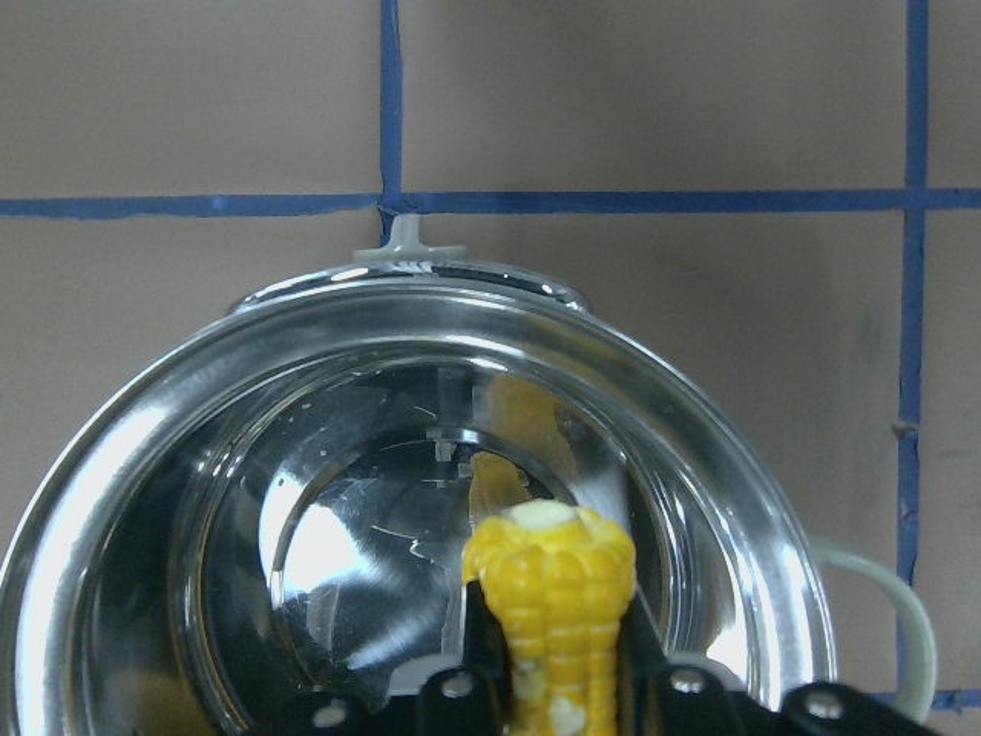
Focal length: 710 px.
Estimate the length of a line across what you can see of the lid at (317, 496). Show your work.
Physical size ≈ 20.5 cm
Opposite edges: (29, 511), (770, 475)
Apparent size = sqrt((770 - 29)^2 + (511 - 475)^2) = 742 px
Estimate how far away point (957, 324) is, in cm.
32.8
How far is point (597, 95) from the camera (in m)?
0.32
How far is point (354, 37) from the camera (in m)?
0.32
